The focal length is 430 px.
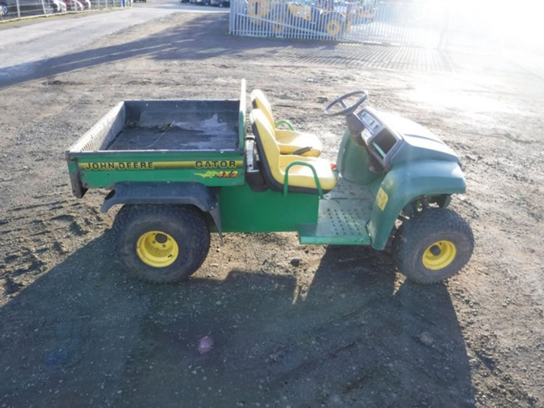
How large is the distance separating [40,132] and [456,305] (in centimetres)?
625

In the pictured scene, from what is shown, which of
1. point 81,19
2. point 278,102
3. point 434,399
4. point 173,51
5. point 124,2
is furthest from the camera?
point 124,2

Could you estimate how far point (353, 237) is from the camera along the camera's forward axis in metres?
3.47

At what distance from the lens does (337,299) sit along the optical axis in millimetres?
3396

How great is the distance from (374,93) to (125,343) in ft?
27.1

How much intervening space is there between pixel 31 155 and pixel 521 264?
5.94m

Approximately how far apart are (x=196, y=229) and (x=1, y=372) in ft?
4.98

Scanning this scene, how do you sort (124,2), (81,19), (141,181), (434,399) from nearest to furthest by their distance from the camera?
(434,399) → (141,181) → (81,19) → (124,2)

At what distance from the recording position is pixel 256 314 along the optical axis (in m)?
3.22

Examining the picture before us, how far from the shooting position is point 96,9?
28.5m

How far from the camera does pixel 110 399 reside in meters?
2.54

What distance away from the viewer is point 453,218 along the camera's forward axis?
3.36 m

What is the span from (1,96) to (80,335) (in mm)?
7283

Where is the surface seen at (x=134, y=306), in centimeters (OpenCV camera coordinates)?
(-104, 77, 326)

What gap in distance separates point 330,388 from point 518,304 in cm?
184

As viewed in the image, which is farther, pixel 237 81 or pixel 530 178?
pixel 237 81

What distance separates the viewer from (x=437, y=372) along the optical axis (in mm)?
2811

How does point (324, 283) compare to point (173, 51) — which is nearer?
point (324, 283)

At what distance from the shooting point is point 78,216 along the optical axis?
4.39 meters

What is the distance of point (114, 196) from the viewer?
318 cm

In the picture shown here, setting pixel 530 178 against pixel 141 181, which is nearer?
pixel 141 181

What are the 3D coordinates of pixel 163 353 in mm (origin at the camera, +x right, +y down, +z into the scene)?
(-718, 990, 2873)

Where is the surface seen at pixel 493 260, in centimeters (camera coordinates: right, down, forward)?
(205, 53, 402)
